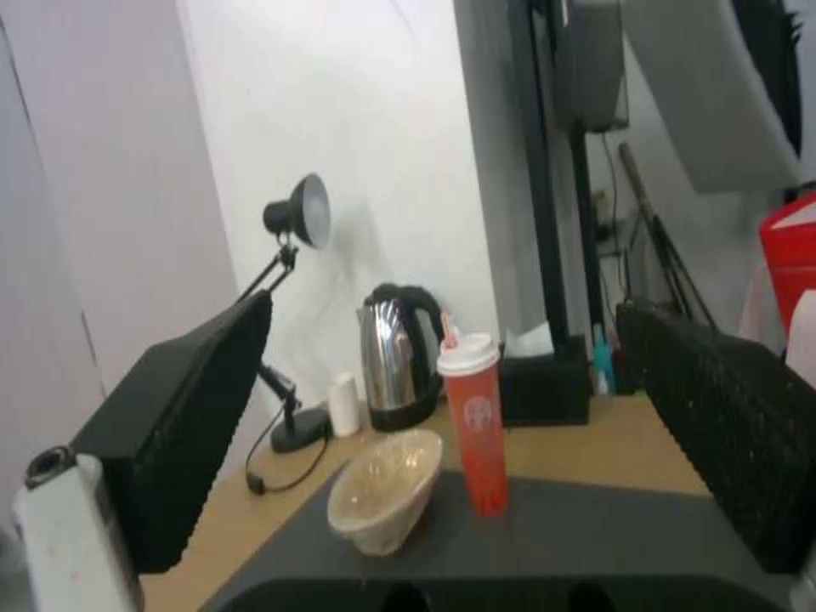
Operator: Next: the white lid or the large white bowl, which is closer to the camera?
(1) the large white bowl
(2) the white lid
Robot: (2)
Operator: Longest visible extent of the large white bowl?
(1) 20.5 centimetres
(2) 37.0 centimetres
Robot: (1)
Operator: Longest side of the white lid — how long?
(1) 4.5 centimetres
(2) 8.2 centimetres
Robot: (2)
